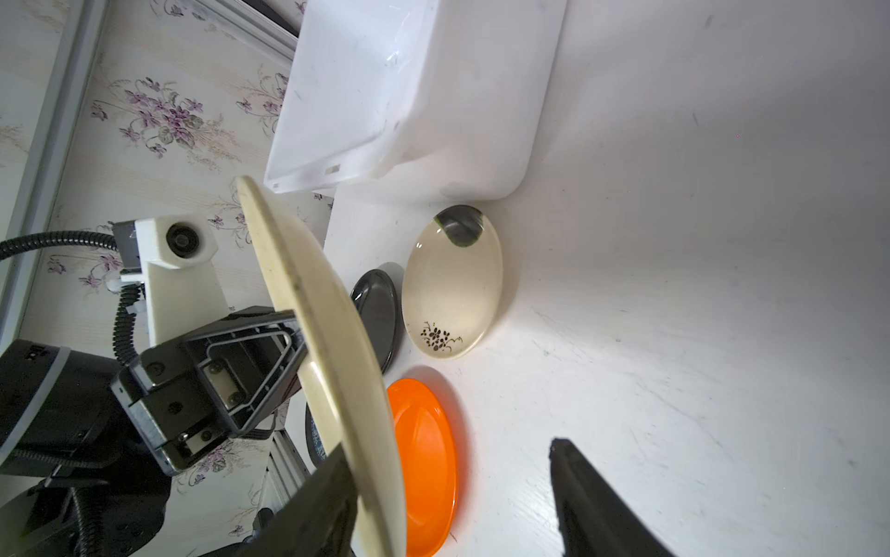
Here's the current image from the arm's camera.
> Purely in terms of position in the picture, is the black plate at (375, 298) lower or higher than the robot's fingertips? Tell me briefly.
In the picture, the black plate at (375, 298) appears higher than the robot's fingertips.
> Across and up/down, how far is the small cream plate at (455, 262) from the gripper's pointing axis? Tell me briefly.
Move 9 mm right and 52 mm down.
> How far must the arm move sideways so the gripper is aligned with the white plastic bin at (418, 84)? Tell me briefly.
Roughly 15 mm left for the white plastic bin.
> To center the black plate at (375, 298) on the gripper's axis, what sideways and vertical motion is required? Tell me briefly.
Go 102 mm left and 138 mm down.
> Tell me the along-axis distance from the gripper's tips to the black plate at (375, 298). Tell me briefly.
About 320 mm.
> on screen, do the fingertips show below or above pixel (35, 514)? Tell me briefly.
The fingertips appear above pixel (35, 514) in the camera image.
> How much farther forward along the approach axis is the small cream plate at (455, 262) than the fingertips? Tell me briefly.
About 247 mm, forward only.
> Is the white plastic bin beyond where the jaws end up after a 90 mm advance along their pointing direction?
Yes.
